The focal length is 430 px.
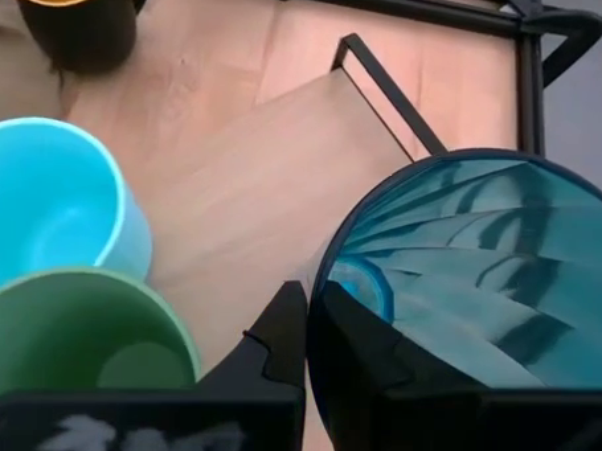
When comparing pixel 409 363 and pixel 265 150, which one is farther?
pixel 265 150

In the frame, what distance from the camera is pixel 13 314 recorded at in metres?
0.143

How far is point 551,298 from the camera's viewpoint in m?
0.141

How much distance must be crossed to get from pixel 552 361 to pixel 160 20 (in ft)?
1.718

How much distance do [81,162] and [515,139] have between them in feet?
1.563

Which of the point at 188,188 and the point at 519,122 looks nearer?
the point at 188,188

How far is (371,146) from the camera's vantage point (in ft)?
1.026

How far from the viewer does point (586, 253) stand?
13.8 centimetres

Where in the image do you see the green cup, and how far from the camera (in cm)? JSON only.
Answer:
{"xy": [53, 356], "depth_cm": 18.2}

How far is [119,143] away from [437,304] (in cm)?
39.9

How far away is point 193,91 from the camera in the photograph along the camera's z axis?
475mm

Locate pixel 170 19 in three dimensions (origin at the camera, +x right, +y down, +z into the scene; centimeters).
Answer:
(-15.8, -24.8, 50.2)

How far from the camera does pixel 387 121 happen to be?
1.066ft

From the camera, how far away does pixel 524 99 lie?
52.3cm

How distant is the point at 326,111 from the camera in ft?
1.039

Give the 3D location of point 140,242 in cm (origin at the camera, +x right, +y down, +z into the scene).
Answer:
(-8.8, 0.9, 22.8)

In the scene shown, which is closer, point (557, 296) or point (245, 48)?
point (557, 296)

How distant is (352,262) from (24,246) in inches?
8.15
